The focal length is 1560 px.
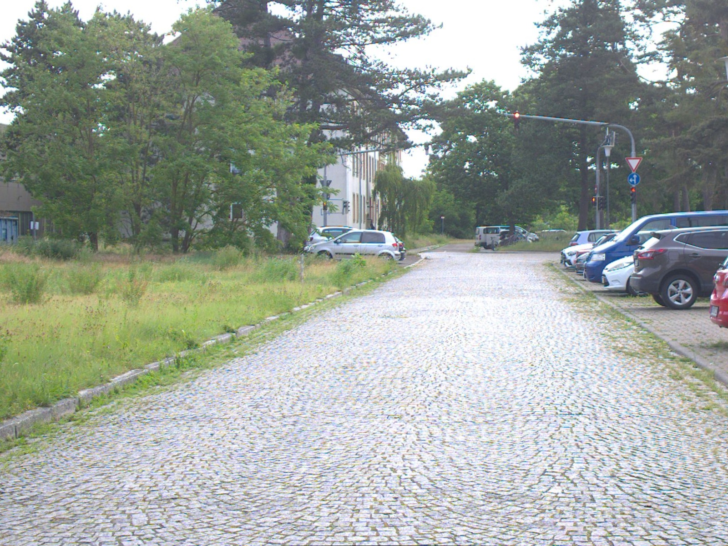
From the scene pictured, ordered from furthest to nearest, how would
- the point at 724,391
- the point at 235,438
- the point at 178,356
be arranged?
the point at 178,356
the point at 724,391
the point at 235,438

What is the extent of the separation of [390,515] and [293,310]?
19.6 meters

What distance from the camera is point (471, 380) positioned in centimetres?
1515

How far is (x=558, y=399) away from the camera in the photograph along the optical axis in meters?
13.4

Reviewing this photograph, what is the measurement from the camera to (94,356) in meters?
16.3

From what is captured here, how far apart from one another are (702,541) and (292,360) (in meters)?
10.8

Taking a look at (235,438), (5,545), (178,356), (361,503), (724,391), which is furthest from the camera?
(178,356)

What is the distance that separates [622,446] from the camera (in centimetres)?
1084

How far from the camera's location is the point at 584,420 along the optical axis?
481 inches

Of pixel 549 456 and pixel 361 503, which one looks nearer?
pixel 361 503

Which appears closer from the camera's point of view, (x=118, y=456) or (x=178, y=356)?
(x=118, y=456)

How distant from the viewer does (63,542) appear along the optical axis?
7.78 meters

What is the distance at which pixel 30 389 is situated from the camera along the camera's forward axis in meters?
13.2

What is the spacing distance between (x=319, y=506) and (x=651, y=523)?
5.86 feet

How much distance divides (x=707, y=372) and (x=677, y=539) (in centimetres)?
908

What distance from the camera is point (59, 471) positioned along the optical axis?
10.1 metres

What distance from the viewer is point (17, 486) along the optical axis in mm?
9504

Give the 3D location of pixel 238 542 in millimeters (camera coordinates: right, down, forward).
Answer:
(-618, 1318, 7693)

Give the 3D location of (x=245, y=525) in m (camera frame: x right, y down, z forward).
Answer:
(-0.61, 1.29, 8.05)

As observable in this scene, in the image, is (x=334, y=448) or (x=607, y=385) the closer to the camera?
(x=334, y=448)

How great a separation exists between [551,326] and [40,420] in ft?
38.7

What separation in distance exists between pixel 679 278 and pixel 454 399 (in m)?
17.3

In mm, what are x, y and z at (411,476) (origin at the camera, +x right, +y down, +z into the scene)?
(283, 1211, 9338)
